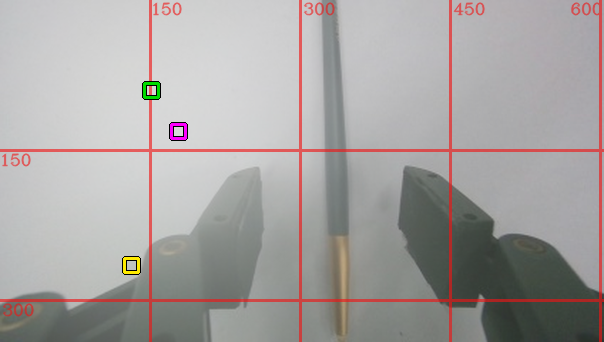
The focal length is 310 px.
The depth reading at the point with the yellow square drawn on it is 11.5 cm.
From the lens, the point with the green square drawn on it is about 11.8 cm away.
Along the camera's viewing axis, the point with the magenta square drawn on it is 11.8 cm out.
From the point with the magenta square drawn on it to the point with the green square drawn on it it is 1.9 cm.
